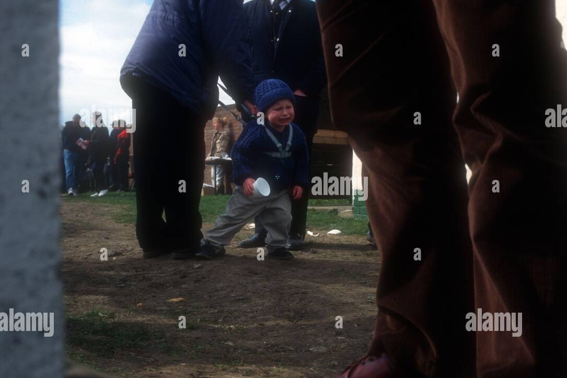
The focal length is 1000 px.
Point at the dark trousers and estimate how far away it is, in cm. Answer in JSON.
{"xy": [166, 170], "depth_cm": 465.0}
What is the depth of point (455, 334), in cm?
269.7
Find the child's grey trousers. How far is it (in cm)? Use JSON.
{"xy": [252, 209], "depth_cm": 499.9}
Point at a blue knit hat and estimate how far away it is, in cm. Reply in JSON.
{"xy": [271, 93], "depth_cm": 490.6}
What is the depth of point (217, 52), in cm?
464.2
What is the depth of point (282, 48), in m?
5.292
